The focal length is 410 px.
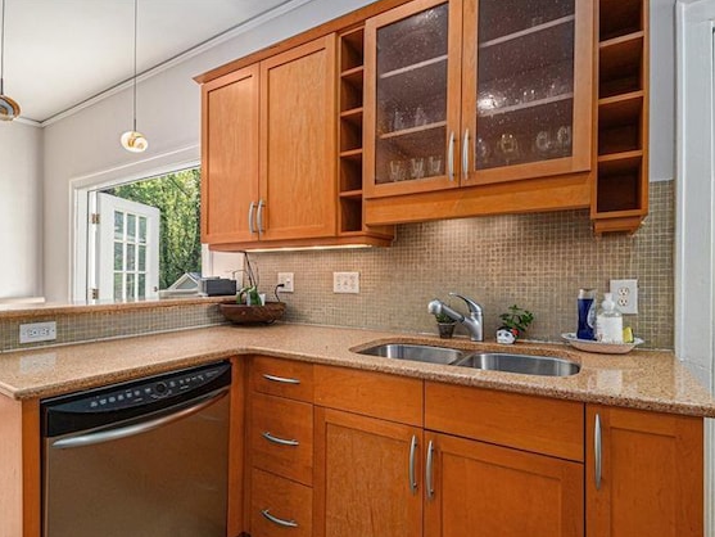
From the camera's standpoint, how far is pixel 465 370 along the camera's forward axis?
123cm

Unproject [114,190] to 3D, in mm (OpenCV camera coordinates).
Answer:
(-2357, -756, 3999)

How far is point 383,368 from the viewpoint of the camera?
131cm

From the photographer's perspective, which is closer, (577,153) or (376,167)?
(577,153)

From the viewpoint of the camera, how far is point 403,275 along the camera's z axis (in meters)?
2.01

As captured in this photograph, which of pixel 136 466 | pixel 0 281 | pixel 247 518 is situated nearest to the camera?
pixel 136 466

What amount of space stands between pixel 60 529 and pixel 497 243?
5.80 ft

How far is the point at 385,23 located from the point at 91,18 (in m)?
2.01

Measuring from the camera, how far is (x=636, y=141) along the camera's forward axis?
1466 millimetres

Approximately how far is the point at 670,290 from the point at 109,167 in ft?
13.2

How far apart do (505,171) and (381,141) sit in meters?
0.58

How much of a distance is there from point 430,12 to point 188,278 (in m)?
1.92

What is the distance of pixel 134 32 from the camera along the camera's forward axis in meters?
2.72

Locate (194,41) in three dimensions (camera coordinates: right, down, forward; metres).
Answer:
(-1.12, -1.56, 2.82)

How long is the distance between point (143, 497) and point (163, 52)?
288 cm

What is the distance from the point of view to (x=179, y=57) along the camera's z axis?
2969 millimetres

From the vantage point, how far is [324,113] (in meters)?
1.93

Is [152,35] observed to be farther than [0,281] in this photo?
No

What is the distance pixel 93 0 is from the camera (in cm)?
240

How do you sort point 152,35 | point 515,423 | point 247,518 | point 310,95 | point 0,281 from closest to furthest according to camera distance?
point 515,423, point 247,518, point 310,95, point 152,35, point 0,281

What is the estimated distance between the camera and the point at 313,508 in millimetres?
1469

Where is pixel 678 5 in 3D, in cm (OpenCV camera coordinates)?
(113, -92, 142)

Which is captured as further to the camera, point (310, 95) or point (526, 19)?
point (310, 95)
